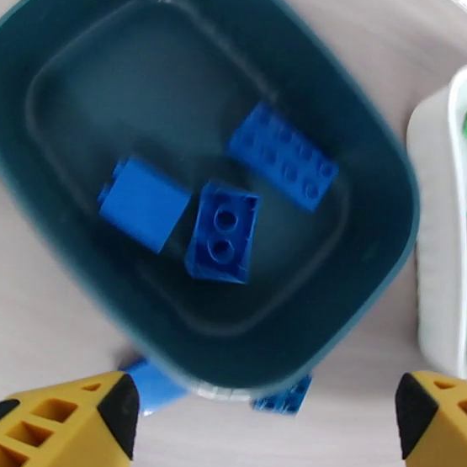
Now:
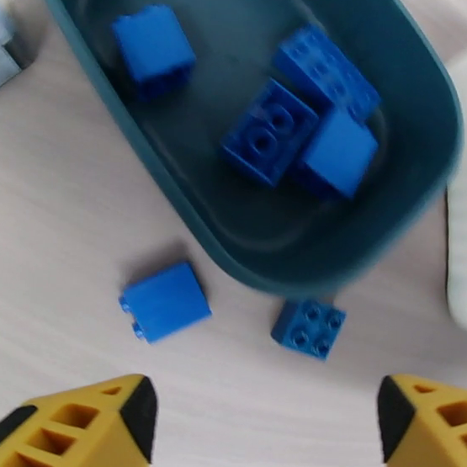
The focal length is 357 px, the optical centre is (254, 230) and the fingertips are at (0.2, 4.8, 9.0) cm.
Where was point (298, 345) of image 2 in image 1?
[268, 409]
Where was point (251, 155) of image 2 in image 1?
[210, 261]
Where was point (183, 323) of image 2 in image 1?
[170, 398]
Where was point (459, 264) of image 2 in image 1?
[427, 314]
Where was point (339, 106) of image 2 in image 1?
[292, 191]
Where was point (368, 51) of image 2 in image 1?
[324, 117]
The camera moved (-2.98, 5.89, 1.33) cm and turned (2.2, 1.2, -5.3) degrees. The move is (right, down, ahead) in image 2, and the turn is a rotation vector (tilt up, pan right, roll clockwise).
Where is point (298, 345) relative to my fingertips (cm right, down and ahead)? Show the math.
Match in image 1: (268, 409)
Lens distortion: too large to triangulate
Depth ~ 18.8 cm
Right of the camera ~ 2.4 cm
Down from the camera ~ 6.4 cm
From the fingertips = (right, down, depth) - fingertips = (2.4, 6.4, 18.8) - (0.2, 4.8, 9.0) = (2.2, 1.6, 9.8) cm
Between the fingers? no
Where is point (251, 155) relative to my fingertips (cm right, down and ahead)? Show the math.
Match in image 1: (210, 261)
Lens distortion: small
Without the rotation = (210, 261) rotated by (-2.2, -1.2, 5.3) degrees = (199, 270)
Parallax in y = 270 - 155 = 115 px
Pixels from centre = 270 - 230 = 40 px
Depth = (focal length * move down - pixels from centre * move ahead) / parallax = (357 * 5.89 - 40 * 1.33) / 115 = (2102.73 - 53.2) / 115 = 2049.53 / 115 = 17.8 cm
Right of the camera = (x - centre x) * depth / focal length = (251 - 254) * 17.8 / 357 = -0.1 cm
Down from the camera = (y - centre y) * depth / focal length = (155 - 230) * 17.8 / 357 = -3.7 cm
From the fingertips = (right, down, depth) - fingertips = (-0.1, -3.7, 17.8) - (0.2, 4.8, 9.0) = (-0.3, -8.5, 8.8) cm
Between the fingers? no
